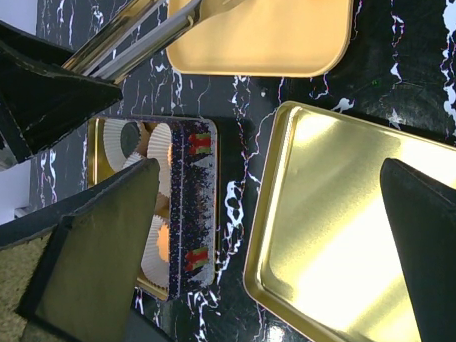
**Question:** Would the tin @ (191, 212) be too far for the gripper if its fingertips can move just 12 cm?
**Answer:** Yes

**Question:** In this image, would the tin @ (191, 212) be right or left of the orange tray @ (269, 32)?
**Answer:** left

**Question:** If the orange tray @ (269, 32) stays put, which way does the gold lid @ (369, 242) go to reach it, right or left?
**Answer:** left

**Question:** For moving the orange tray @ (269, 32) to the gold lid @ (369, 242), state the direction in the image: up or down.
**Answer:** down

